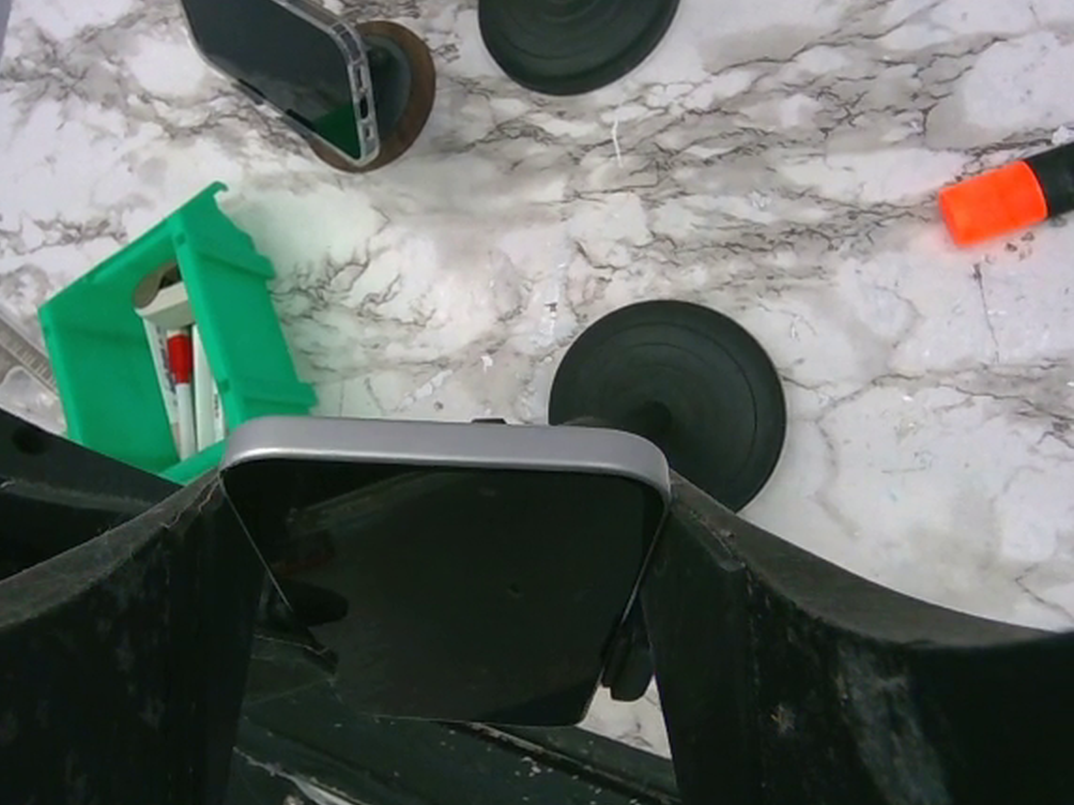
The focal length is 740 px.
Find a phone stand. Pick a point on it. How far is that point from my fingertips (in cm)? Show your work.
Where the fingertips would meet: pixel (449, 481), depth: about 14.9 cm
Phone stand: pixel (579, 2), depth: about 38.3 cm
Forward = object depth - fingertip depth = 38.3 - 14.9 = 23.4 cm
Right of the fingertips: about 5.8 cm
Down from the fingertips: about -22.0 cm
Total distance = sqrt(forward^2 + right^2 + down^2) = sqrt(23.4^2 + 5.8^2 + (-22.0)^2) = 32.6 cm
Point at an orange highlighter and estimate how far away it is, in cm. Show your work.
Location: (992, 205)
Edges: (1003, 168), (1024, 226)
Apparent span = sqrt((1024 - 1003)^2 + (226 - 168)^2) = 62 px
Real span: about 2.6 cm
Distance from the camera = focal length * real span / apparent span = 740 * 2.6 / 62 = 31.0 cm
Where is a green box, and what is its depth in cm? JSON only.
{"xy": [104, 368], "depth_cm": 45.7}
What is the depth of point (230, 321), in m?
0.408
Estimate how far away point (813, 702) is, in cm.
6.7
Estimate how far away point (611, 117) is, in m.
0.390
